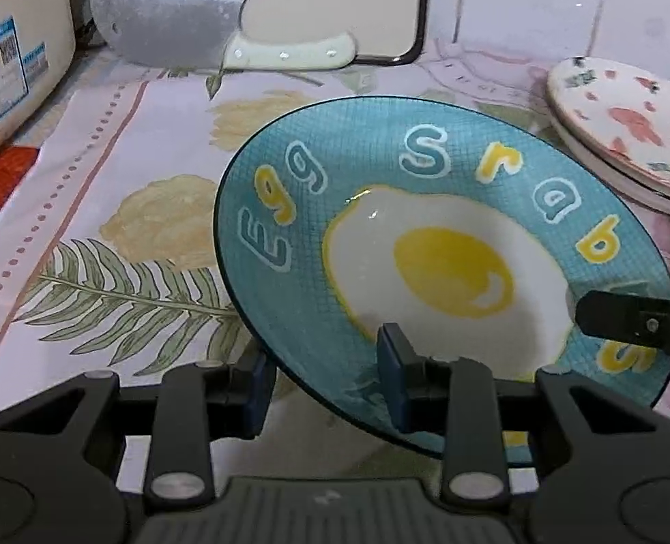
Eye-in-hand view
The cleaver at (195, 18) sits 15.4 inches from the camera.
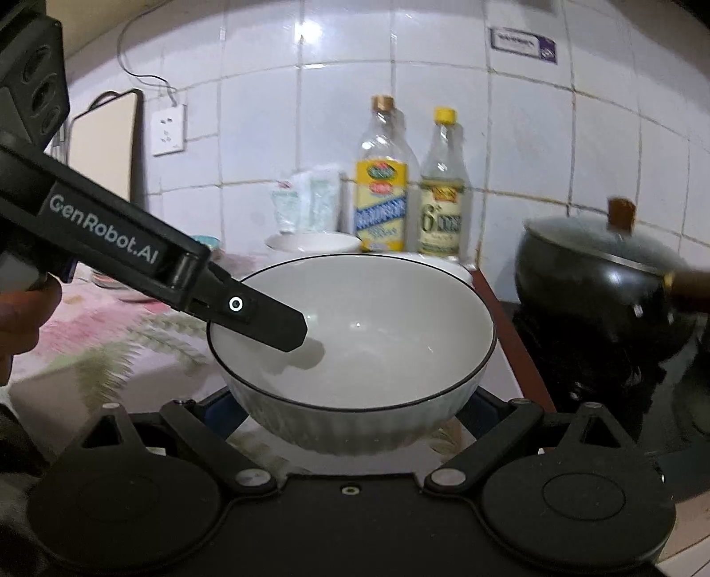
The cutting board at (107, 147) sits 19.7 inches from the camera.
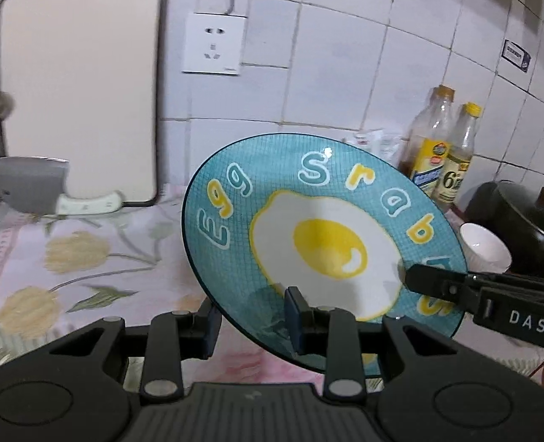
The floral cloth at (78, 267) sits 13.9 inches from the camera.
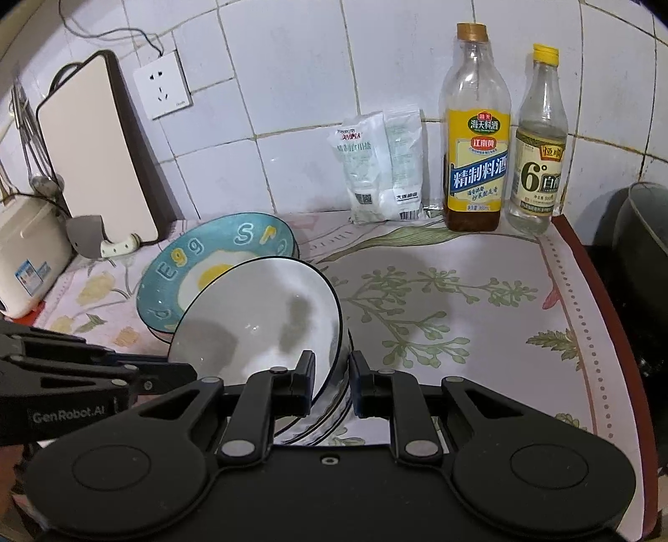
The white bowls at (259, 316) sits 7.7 inches from the camera.
